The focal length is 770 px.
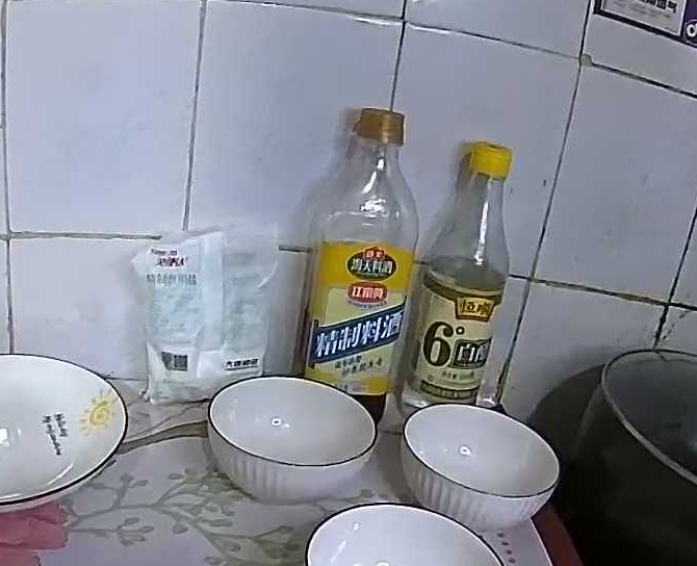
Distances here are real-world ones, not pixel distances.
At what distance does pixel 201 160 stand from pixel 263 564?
0.326m

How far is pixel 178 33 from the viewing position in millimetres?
583

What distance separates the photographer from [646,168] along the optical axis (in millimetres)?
678

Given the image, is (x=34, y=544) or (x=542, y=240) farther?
(x=542, y=240)

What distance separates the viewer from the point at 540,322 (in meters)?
0.724

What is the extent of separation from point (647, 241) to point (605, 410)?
21.0cm

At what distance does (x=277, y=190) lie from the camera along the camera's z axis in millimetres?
645

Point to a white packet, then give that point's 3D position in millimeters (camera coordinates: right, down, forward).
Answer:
[197, 311], at (-123, 22, 629)

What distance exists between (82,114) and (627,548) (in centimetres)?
54.2

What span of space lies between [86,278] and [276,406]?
0.206 meters

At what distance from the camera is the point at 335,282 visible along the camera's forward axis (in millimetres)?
613

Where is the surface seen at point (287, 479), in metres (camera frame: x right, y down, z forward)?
(-0.040, 0.129, 0.499)

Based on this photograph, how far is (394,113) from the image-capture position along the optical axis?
0.596 m

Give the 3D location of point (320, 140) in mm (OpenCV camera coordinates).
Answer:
(-20, -118, 633)

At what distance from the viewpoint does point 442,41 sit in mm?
614

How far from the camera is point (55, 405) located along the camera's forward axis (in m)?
0.602

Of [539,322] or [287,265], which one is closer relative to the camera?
[287,265]

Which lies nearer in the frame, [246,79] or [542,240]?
[246,79]
